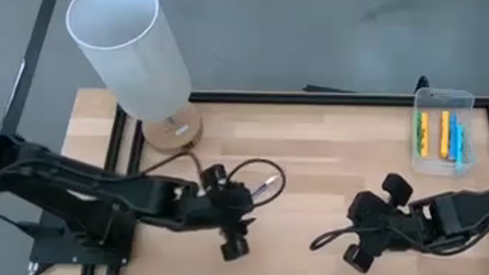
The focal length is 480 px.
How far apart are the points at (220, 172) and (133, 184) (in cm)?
19.4
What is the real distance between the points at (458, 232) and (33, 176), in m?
0.618
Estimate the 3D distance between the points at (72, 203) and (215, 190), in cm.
25.6
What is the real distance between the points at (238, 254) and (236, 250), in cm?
0.9
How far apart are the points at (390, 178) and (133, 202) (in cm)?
44.2
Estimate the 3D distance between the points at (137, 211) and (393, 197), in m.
0.441
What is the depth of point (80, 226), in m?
0.892
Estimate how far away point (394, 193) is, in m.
0.863
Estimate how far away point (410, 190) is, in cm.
88.4
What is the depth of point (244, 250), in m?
0.884
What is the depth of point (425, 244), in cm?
72.4
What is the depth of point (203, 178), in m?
0.927
